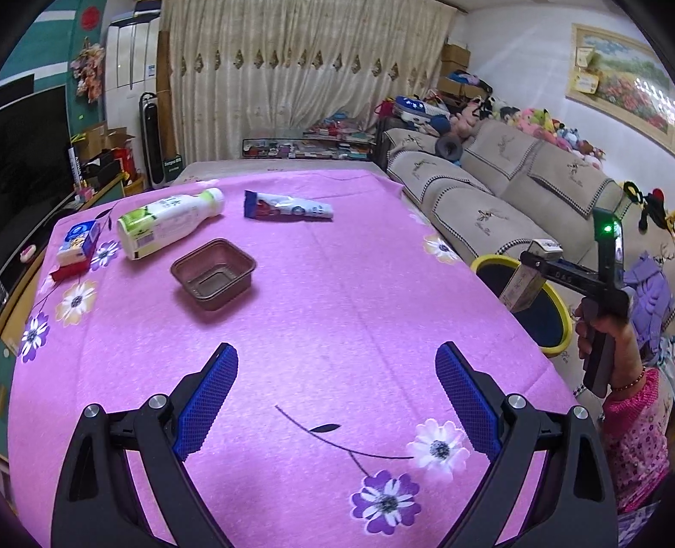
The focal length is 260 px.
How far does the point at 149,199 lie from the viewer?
0.322 meters

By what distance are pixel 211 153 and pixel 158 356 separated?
277.9cm

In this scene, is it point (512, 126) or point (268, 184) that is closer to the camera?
point (268, 184)

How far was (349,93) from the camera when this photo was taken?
7.322 ft

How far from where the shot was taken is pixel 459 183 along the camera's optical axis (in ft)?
4.581

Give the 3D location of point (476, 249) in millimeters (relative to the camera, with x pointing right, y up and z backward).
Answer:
(644, 117, -1094)

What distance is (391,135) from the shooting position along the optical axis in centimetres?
196.6

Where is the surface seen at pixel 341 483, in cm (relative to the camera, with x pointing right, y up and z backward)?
(0.3, -13.2, -12.7)

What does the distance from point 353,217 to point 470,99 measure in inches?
94.72

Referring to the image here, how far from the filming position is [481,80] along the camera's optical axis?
1696 millimetres

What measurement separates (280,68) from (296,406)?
2830mm

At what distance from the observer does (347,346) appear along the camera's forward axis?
0.690ft

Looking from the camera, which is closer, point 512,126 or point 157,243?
point 157,243

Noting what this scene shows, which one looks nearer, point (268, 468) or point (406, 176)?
point (268, 468)

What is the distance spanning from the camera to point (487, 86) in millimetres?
1683

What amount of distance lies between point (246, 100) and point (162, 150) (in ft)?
3.195

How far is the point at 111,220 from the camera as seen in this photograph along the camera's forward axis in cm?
29.0
